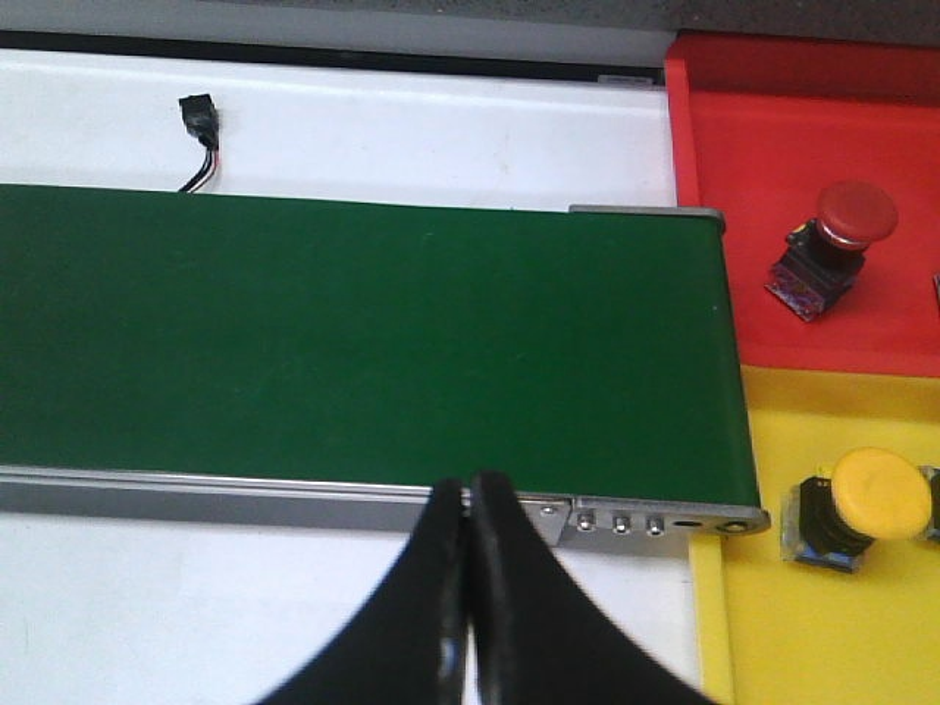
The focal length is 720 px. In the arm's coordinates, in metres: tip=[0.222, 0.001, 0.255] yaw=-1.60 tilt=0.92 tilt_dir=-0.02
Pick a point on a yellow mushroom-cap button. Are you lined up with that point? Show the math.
Yellow mushroom-cap button: at (883, 500)
Spot straight below the gripper: (491, 702)
Error right in the image ≈ 0.156 m
Error up in the image ≈ 0.063 m
Image right, in the arm's axes = (cos(yaw), sin(yaw)) = (cos(-1.60), sin(-1.60)) = (-0.029, -1.000)
Image up, in the arm's axes = (-sin(yaw), cos(yaw)) = (1.000, -0.029)
Move = error right · image right + error up · image up = 0.156 · (-0.029, -1.000) + 0.063 · (1.000, -0.029) = (0.058, -0.158) m
Target = tip + move = (0.222, 0.001) + (0.058, -0.158) = (0.280, -0.157) m
Length of the move = √(0.058² + (-0.158)²) = 0.168 m
Lined up (within 0.02 m)? 0.168 ≥ 0.02, so no
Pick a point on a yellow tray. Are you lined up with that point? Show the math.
Yellow tray: at (790, 632)
Spot straight below the gripper: (491, 702)
Error right in the image ≈ 0.136 m
Error up in the image ≈ 0.027 m
Image right, in the arm's axes = (cos(yaw), sin(yaw)) = (cos(-1.60), sin(-1.60)) = (-0.029, -1.000)
Image up, in the arm's axes = (-sin(yaw), cos(yaw)) = (1.000, -0.029)
Move = error right · image right + error up · image up = 0.136 · (-0.029, -1.000) + 0.027 · (1.000, -0.029) = (0.023, -0.137) m
Target = tip + move = (0.222, 0.001) + (0.023, -0.137) = (0.245, -0.136) m
Length of the move = √(0.023² + (-0.137)²) = 0.139 m
Lined up (within 0.02 m)? 0.139 ≥ 0.02, so no
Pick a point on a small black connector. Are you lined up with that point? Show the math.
Small black connector: at (200, 118)
Spot straight below the gripper: (491, 702)
Error right in the image ≈ -0.180 m
Error up in the image ≈ 0.341 m
Image right, in the arm's axes = (cos(yaw), sin(yaw)) = (cos(-1.60), sin(-1.60)) = (-0.029, -1.000)
Image up, in the arm's axes = (-sin(yaw), cos(yaw)) = (1.000, -0.029)
Move = error right · image right + error up · image up = -0.180 · (-0.029, -1.000) + 0.341 · (1.000, -0.029) = (0.346, 0.170) m
Target = tip + move = (0.222, 0.001) + (0.346, 0.170) = (0.568, 0.171) m
Length of the move = √(0.346² + 0.170²) = 0.386 m
Lined up (within 0.02 m)? 0.386 ≥ 0.02, so no
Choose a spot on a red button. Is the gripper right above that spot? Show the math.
Red button: at (857, 213)
Spot straight below the gripper: (491, 702)
Error right in the image ≈ 0.184 m
Error up in the image ≈ 0.202 m
Image right, in the arm's axes = (cos(yaw), sin(yaw)) = (cos(-1.60), sin(-1.60)) = (-0.029, -1.000)
Image up, in the arm's axes = (-sin(yaw), cos(yaw)) = (1.000, -0.029)
Move = error right · image right + error up · image up = 0.184 · (-0.029, -1.000) + 0.202 · (1.000, -0.029) = (0.197, -0.190) m
Target = tip + move = (0.222, 0.001) + (0.197, -0.190) = (0.419, -0.189) m
Length of the move = √(0.197² + (-0.190)²) = 0.274 m
Lined up (within 0.02 m)? 0.274 ≥ 0.02, so no
